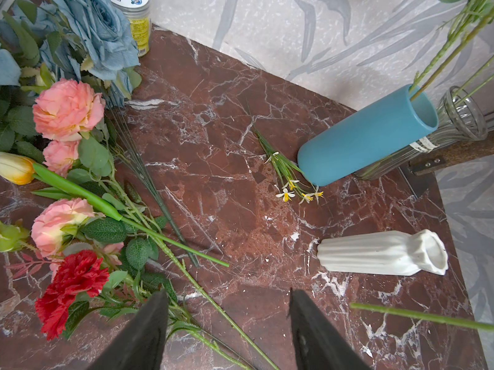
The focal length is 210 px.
<question>my fingertips and the blue vase @ (395, 121): how far apart?
[A] 0.34m
[B] 0.66m
[C] 1.29m
[D] 2.52m</question>
<answer>A</answer>
<question>my fingertips and the red carnation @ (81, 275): how far apart?
[A] 0.11m
[B] 0.18m</question>
<answer>B</answer>
<question>my fingertips and the small white ribbed vase @ (394, 252): how far apart?
[A] 0.10m
[B] 0.30m
[C] 0.06m
[D] 0.17m</question>
<answer>B</answer>
